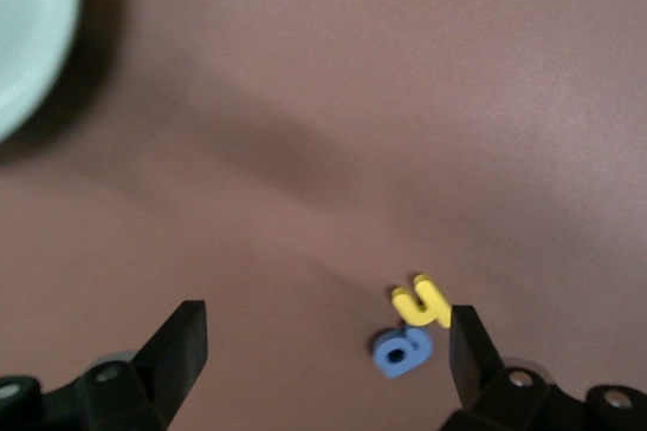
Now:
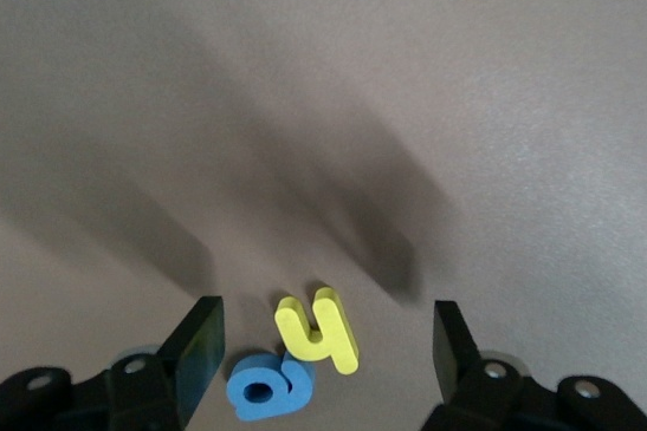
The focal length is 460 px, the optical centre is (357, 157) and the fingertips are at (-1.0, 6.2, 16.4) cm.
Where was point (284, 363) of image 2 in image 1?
[407, 331]
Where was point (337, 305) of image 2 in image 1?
[430, 284]
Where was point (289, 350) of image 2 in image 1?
[407, 322]
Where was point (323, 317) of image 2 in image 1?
[424, 293]
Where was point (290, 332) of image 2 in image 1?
[406, 309]
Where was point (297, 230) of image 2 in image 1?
[391, 242]
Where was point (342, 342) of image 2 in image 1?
[441, 307]
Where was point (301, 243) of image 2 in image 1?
[395, 247]
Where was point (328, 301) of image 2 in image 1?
[424, 283]
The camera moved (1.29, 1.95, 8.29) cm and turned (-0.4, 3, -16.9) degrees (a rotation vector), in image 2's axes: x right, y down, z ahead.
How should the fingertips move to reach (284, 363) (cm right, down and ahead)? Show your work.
In image 1: (407, 331)
Lens distortion: small
Corrected for the turn = (407, 331) rotated by (0.4, -3, 16.9) degrees = (331, 331)
Shift in x = 331 - 284 = 47 px
Pixels from centre = 331 - 357 = -26 px
Depth = (focal length × move right - pixels from centre × move ahead) / shift = (460 × 1.29 - (-26) × 8.29) / 47 = (593.4 - (-215.54)) / 47 = 808.94 / 47 = 17.2 cm
Right of the camera = (x - centre x) × depth / focal length = (284 - 357) × 17.2 / 460 = -2.7 cm
Down from the camera = (y - centre y) × depth / focal length = (363 - 157) × 17.2 / 460 = 7.7 cm
Offset = (right, down, depth) - fingertips = (-2.7, 7.7, 17.2) - (-1.0, 6.2, 16.4) = (-1.7, 1.5, 0.8) cm
Would the fingertips close on that exact spot? maybe
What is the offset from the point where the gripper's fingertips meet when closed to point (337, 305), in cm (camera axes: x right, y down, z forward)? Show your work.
In image 1: (430, 284)
Lens distortion: small
Corrected for the turn = (430, 284) rotated by (0.4, -3, 16.9) degrees = (367, 292)
Shift in x = 367 - 337 = 30 px
Pixels from centre = 367 - 357 = 10 px
Depth = (focal length × move right - pixels from centre × move ahead) / shift = (460 × 1.29 - 10 × 8.29) / 30 = (593.4 - 82.9) / 30 = 510.5 / 30 = 17.0 cm
Right of the camera = (x - centre x) × depth / focal length = (337 - 357) × 17.0 / 460 = -0.7 cm
Down from the camera = (y - centre y) × depth / focal length = (305 - 157) × 17.0 / 460 = 5.5 cm
Offset = (right, down, depth) - fingertips = (-0.7, 5.5, 17.0) - (-1.0, 6.2, 16.4) = (0.3, -0.7, 0.6) cm
Would the fingertips close on that exact spot? maybe
